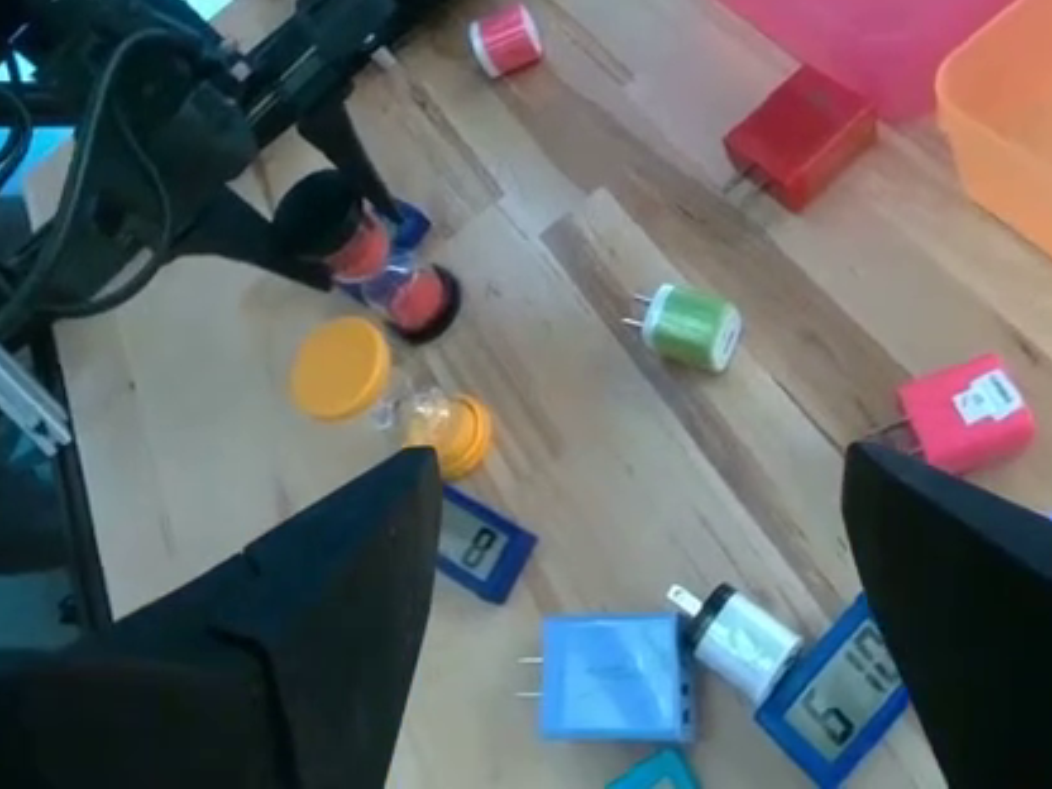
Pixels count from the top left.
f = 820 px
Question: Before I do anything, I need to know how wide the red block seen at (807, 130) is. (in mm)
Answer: 59

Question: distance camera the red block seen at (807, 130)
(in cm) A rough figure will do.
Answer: 38

